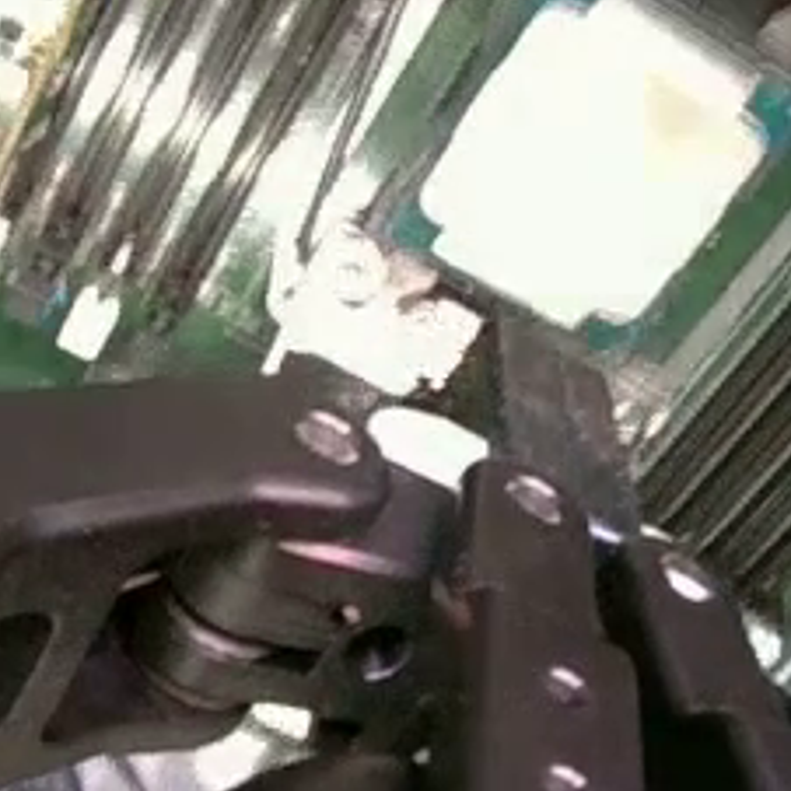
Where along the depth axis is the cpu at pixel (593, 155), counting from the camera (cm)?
Depth: 21.5 cm.
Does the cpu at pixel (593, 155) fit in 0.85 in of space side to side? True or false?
false
